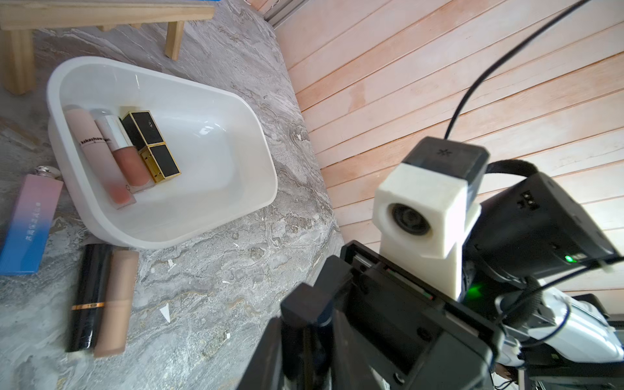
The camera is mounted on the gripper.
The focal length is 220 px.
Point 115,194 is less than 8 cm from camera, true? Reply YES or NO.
NO

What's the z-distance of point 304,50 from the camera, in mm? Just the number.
644

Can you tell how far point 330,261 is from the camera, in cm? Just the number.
16

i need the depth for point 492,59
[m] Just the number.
0.50

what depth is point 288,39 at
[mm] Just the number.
652

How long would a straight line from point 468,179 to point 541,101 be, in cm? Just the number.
64

